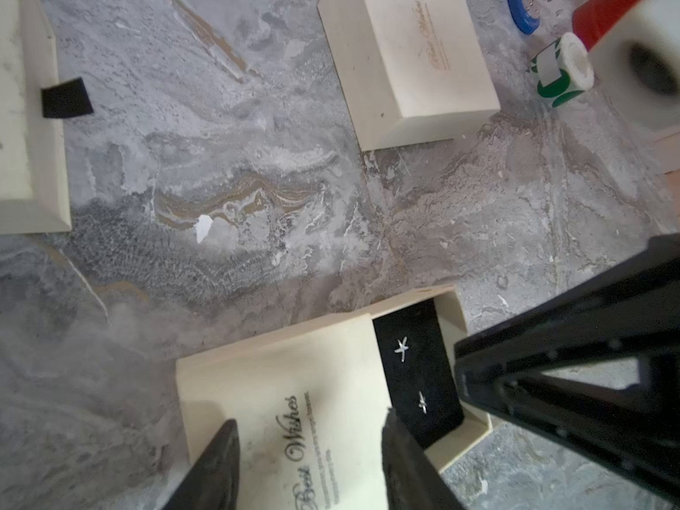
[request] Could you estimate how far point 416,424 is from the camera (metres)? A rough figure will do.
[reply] around 0.15 metres
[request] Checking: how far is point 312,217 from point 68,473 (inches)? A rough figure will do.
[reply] around 6 inches
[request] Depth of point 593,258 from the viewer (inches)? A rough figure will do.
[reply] around 12 inches
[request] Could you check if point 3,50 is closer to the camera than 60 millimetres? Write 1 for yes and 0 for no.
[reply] 0
